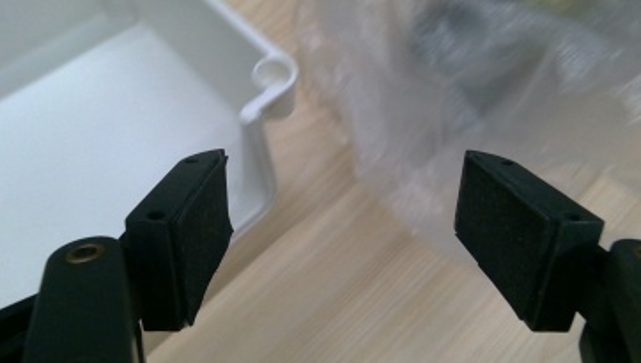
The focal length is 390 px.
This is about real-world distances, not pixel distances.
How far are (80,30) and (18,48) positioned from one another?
0.130 ft

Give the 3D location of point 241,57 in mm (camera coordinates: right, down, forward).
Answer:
(-40, -62, 192)

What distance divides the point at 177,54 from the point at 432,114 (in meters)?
0.177

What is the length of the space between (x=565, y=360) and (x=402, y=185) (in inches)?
4.95

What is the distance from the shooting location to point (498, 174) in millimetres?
91

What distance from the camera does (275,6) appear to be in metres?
0.291

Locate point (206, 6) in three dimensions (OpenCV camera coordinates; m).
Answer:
(-0.056, -0.086, 0.186)

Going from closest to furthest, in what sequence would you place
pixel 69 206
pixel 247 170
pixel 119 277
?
pixel 119 277 → pixel 247 170 → pixel 69 206

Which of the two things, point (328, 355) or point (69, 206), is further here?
point (69, 206)

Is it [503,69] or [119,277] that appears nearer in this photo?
[119,277]

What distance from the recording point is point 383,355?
0.652 ft

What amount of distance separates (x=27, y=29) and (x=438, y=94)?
0.896 feet

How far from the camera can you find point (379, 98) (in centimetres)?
25.5

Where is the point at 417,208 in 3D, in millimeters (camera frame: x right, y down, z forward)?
(58, 16, 232)

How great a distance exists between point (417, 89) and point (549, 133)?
0.312ft

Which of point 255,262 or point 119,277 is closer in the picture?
point 119,277

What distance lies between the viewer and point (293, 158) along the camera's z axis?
24.0 cm

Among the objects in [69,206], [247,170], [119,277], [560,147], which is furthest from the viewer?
[560,147]

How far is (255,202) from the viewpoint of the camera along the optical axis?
0.665 ft

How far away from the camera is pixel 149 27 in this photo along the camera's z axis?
271 millimetres

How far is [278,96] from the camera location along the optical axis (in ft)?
0.534

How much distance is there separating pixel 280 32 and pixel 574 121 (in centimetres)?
21.4

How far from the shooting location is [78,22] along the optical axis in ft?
0.873
